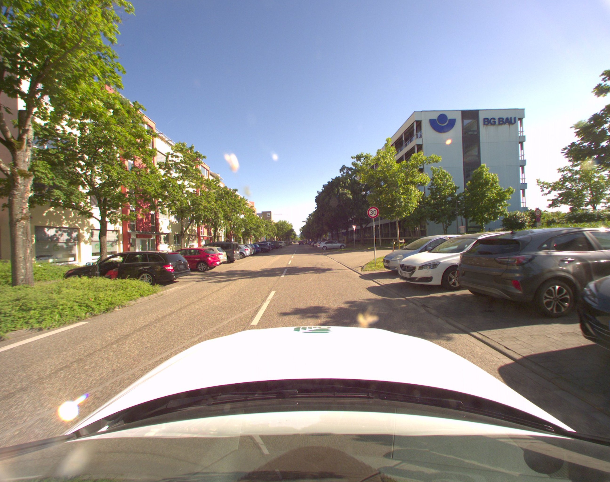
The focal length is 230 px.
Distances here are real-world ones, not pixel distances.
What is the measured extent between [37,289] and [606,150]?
51.9ft

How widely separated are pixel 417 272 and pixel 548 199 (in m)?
20.6

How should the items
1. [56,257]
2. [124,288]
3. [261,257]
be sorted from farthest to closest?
[261,257] → [56,257] → [124,288]

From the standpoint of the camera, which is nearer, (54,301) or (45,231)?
(54,301)

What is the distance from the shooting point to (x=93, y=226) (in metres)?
19.0

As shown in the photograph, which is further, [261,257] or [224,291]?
[261,257]

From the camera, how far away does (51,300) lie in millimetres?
5355

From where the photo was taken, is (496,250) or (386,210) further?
(386,210)

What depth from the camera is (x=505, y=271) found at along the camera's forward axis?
13.9 ft

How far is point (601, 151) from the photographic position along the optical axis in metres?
6.46

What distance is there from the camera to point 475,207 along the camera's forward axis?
28.3 metres

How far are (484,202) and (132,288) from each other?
1371 inches

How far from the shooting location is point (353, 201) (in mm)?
31536

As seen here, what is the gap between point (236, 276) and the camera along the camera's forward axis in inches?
452

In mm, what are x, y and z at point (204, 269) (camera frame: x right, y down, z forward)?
(-6424, 1808, 13980)

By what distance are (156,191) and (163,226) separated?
12782 mm

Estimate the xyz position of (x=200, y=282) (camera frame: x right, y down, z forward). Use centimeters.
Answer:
(-480, 186, 1008)

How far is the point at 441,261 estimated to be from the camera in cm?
639

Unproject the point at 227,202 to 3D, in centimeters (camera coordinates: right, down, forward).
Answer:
(-1133, -508, 3181)

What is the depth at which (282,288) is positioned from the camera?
25.2 ft

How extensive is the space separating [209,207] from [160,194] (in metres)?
9.02

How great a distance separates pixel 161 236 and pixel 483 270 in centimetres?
3253

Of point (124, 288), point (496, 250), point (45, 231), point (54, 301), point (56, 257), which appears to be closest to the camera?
point (496, 250)
